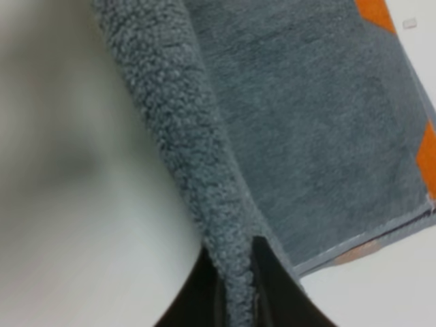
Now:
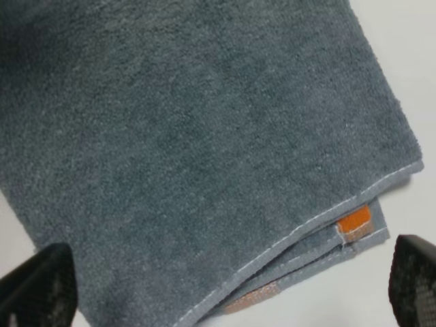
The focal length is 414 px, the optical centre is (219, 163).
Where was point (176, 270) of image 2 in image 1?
[296, 224]
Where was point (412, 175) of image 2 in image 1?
out of view
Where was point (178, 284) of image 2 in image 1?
[297, 236]
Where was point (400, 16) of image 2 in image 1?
out of view
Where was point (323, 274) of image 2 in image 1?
[416, 235]
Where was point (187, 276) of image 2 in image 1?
[305, 230]
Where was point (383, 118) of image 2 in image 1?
out of view
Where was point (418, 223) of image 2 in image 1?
out of view
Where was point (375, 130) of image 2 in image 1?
out of view
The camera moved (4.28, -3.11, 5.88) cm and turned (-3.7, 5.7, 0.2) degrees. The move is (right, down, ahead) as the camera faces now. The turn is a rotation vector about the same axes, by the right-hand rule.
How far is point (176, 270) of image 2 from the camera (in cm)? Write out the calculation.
Match in image 1: (296, 224)
Lens distortion: small
Without the rotation = (296, 224) rotated by (3.7, -5.7, -0.2) degrees = (254, 196)
Disparity in x = 254 - 176 = 78 px
Pixels from centre = 254 - 219 = 35 px
Depth = (focal length × move right - pixels from centre × move ahead) / disparity = (414 × 4.28 - 35 × 5.88) / 78 = (1771.92 - 205.8) / 78 = 1566.12 / 78 = 20.1 cm
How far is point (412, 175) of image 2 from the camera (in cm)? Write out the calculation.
Match in image 1: out of view, so can't triangulate
Depth ≈ 22.9 cm
